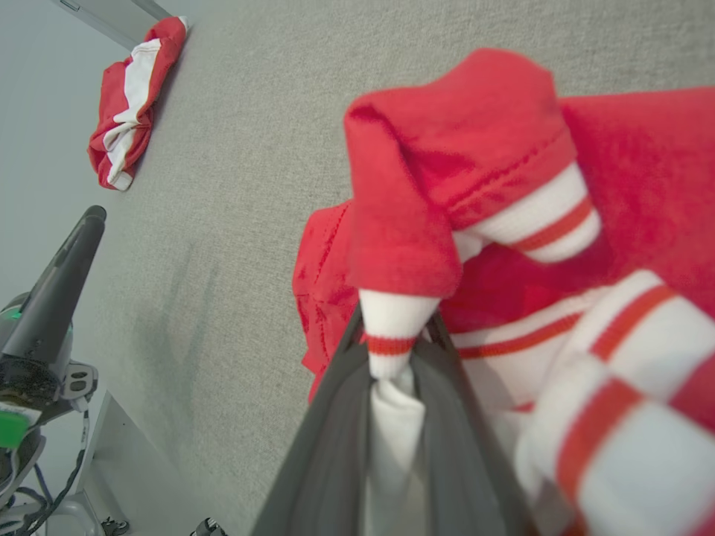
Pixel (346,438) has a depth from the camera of six centimetres.
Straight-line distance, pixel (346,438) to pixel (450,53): eighteen centimetres.
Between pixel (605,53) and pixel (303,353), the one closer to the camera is pixel (605,53).
